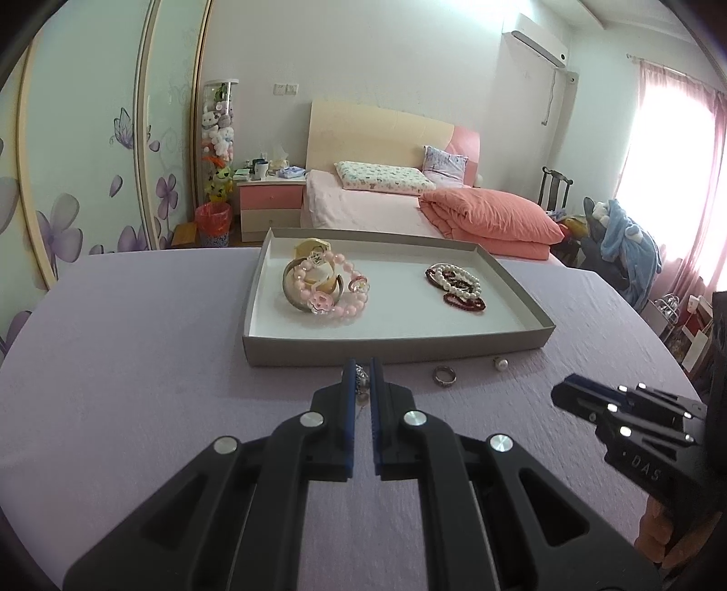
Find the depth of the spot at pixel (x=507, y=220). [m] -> 1.174
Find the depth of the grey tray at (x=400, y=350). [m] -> 0.231
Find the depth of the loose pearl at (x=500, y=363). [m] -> 0.251
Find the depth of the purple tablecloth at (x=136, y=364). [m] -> 0.187
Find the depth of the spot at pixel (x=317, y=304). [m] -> 0.269
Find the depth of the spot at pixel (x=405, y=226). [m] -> 1.356
